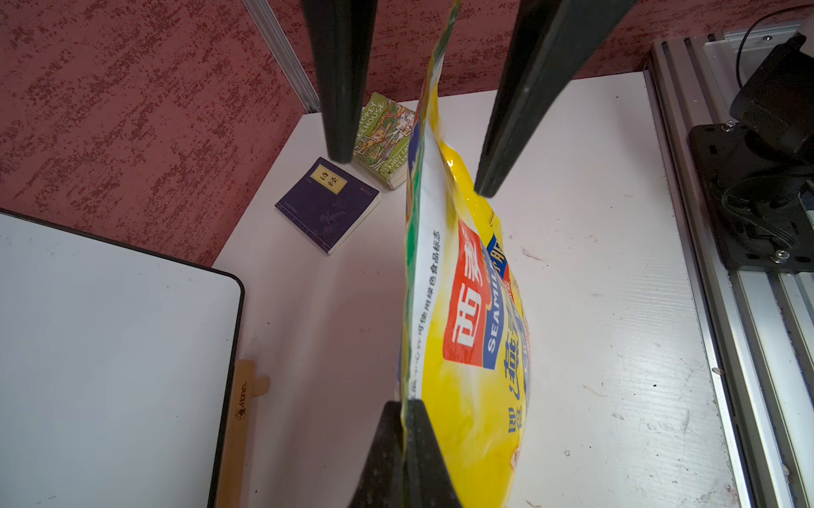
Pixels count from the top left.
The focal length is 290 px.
Tell me whether the wooden stand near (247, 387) sits left of the fingers. Write 1 for yes and 0 for no.
1
Measured only along the gripper's pointing direction, how far away from the fingertips is the wooden stand?
Approx. 169 millimetres.
